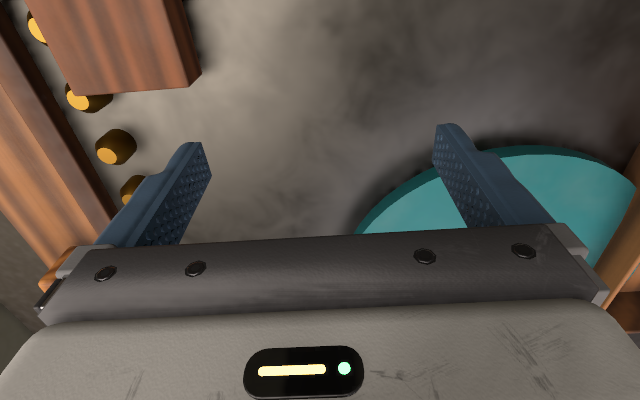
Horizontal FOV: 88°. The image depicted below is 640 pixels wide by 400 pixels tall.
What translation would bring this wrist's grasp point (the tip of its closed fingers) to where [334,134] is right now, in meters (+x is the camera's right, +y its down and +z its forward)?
(0.014, -0.037, 0.144)

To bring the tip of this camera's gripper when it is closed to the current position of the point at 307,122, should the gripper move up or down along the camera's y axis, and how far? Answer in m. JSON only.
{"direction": "up", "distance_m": 0.046}

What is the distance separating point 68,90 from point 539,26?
367mm

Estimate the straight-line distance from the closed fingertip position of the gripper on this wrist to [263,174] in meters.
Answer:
0.18

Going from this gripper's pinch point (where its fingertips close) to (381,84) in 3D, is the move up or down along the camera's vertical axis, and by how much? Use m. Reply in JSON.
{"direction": "up", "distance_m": 0.074}

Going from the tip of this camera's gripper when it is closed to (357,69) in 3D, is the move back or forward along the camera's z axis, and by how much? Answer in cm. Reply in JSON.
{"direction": "forward", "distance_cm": 11.0}

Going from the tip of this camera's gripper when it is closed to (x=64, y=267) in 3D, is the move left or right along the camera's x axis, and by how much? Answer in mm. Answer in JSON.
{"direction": "left", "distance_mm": 69}

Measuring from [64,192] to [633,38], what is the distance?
0.57 metres

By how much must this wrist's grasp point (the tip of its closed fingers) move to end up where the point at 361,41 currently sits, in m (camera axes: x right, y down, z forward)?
(0.033, -0.100, 0.097)

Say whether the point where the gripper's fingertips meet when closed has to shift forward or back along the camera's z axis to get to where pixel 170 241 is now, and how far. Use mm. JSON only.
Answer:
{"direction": "back", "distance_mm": 39}

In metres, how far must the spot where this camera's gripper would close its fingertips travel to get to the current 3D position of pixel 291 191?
0.19

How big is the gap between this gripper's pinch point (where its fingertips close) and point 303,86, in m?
0.14

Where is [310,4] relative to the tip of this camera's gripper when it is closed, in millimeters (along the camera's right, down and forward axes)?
(-6, -121, 82)

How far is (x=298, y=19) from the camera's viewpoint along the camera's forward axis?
250mm

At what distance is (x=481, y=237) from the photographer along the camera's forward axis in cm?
7.4

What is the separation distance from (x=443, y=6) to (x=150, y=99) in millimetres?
249

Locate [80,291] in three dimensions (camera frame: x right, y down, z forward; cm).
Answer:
(-5.1, 2.0, 7.1)

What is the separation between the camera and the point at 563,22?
0.25 m

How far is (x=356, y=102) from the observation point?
28.8cm

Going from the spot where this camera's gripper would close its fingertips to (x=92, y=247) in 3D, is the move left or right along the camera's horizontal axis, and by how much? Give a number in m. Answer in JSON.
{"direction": "left", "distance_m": 0.066}
